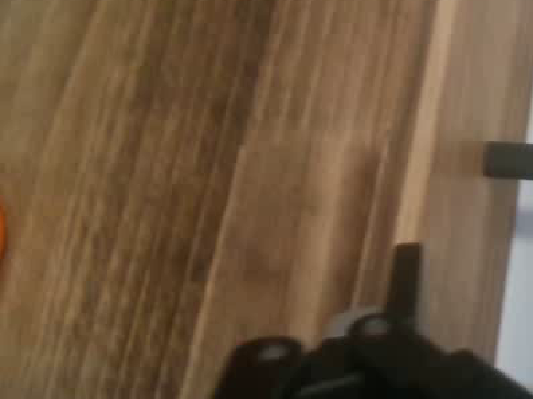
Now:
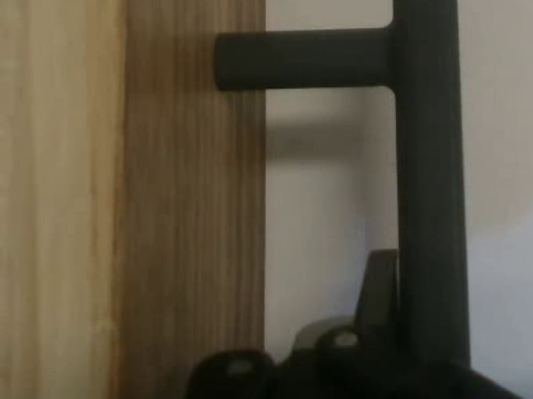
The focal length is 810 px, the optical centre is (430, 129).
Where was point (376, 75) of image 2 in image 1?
moved
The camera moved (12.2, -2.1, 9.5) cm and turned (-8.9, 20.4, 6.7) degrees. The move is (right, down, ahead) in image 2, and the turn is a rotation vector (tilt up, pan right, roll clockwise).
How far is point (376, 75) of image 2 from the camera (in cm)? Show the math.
Same point in image 1: it moved, so can't triangulate
Estimated depth ≈ 16.1 cm
